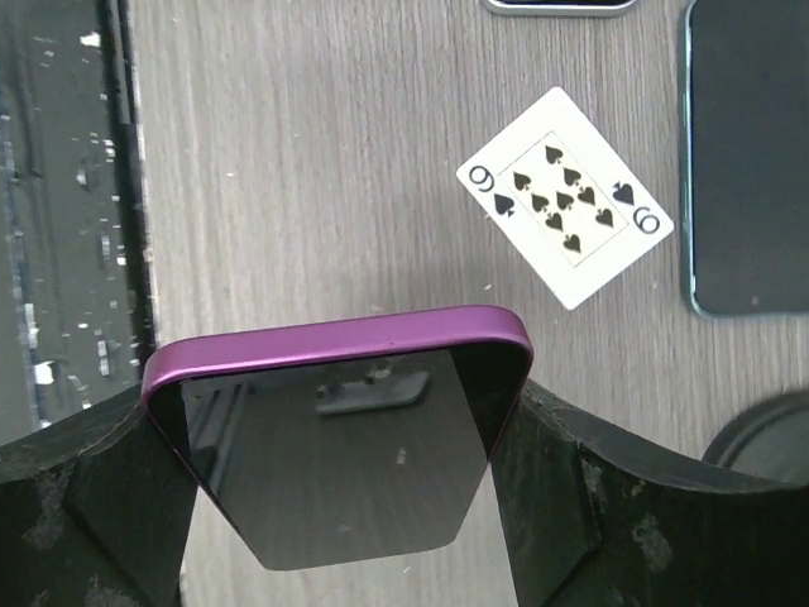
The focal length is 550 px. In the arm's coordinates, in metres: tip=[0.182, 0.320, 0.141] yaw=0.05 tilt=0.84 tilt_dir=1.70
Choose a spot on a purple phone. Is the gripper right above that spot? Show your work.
Purple phone: pixel (331, 380)
Where the gripper would land: (347, 367)
Gap right in the picture: about 0.003 m
Gap up in the picture: about 0.006 m, ignoring height (the point only appears below the landing spot because of the viewpoint)
Picture right, in the arm's axes = (cos(yaw), sin(yaw)) = (cos(0.05), sin(0.05)) = (0.999, 0.050)
Picture up, in the arm's axes = (-sin(yaw), cos(yaw)) = (-0.050, 0.999)
Move = gap right * picture right + gap up * picture up = 0.003 * (0.999, 0.050) + 0.006 * (-0.050, 0.999) = (0.003, 0.006) m
New position = tip + move = (0.182, 0.320) + (0.003, 0.006) = (0.185, 0.326) m
Distance to move = sqrt(0.003^2 + 0.006^2) = 0.007 m
Lined up (within 0.02 m)? 0.007 < 0.02, so yes
